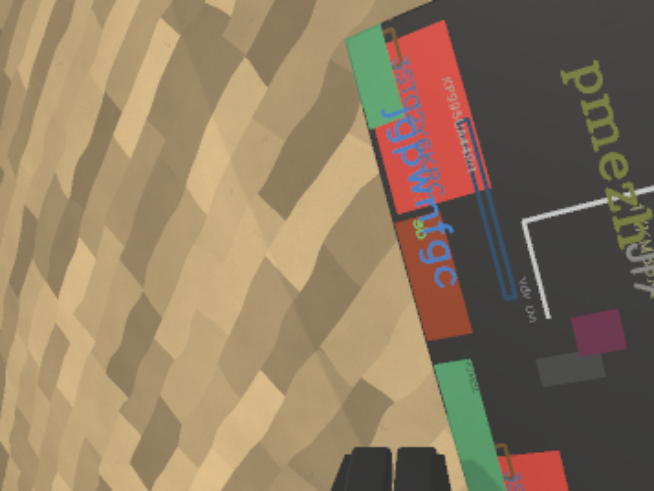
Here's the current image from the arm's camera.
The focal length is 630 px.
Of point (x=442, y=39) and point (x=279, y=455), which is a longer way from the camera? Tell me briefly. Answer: Looking at point (x=442, y=39) and point (x=279, y=455), the one further back is point (x=279, y=455).
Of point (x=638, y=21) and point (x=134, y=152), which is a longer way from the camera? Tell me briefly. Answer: Looking at point (x=638, y=21) and point (x=134, y=152), the one further back is point (x=134, y=152).
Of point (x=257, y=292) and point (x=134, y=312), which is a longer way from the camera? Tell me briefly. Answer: Looking at point (x=257, y=292) and point (x=134, y=312), the one further back is point (x=134, y=312).
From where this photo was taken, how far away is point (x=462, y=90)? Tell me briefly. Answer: The range from the camera to point (x=462, y=90) is 10.4 cm.
